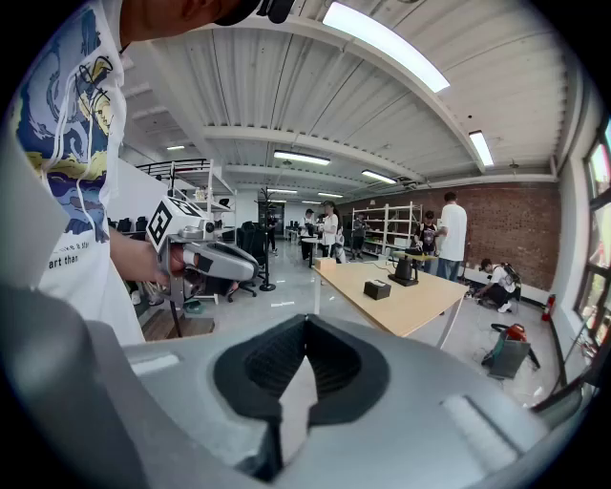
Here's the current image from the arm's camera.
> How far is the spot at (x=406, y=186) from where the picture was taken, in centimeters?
390.9
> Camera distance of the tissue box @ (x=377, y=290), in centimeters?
71.2
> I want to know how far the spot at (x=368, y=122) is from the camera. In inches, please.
72.1
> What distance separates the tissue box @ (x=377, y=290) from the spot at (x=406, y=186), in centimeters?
473.7
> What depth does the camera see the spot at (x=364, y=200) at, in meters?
5.591
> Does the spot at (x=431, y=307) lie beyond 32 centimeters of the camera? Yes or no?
Yes.
